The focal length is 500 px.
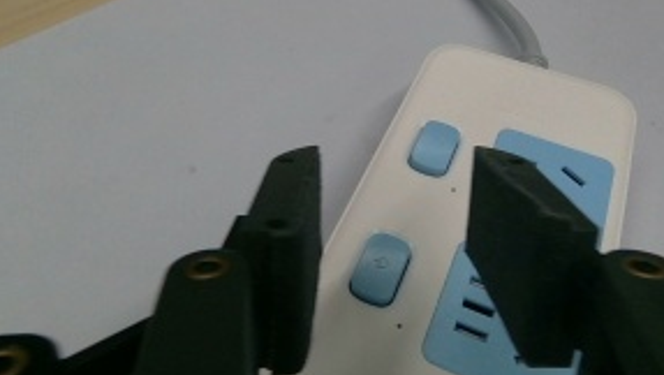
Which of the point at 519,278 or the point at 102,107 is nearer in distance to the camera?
the point at 519,278

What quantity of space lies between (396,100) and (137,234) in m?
0.109

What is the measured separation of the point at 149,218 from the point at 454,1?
0.555 feet

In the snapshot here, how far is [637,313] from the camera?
6.1 cm

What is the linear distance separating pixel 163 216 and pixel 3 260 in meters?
0.050

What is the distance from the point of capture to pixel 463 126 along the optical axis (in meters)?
0.154

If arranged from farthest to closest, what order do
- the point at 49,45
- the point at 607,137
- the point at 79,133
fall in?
1. the point at 49,45
2. the point at 79,133
3. the point at 607,137

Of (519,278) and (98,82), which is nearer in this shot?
(519,278)

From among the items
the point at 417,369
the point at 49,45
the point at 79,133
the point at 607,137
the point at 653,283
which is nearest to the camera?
the point at 653,283

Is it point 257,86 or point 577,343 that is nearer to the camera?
point 577,343

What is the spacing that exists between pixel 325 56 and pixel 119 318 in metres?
0.130

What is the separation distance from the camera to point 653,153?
0.600 feet

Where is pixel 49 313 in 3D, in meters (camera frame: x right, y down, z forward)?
(-0.084, 0.038, 0.154)

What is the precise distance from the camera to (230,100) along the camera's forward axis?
20.3cm

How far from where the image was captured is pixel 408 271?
0.415ft

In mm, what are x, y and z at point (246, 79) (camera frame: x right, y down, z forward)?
(-35, -45, 210)

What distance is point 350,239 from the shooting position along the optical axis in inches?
5.22

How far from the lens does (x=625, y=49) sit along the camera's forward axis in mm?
216

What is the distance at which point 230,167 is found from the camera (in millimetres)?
184

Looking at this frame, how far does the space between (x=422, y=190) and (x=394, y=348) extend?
46 mm

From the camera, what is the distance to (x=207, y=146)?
7.48 inches

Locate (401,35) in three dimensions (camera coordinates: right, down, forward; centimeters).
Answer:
(3.2, -6.8, 22.4)

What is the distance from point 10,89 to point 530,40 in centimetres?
21.3
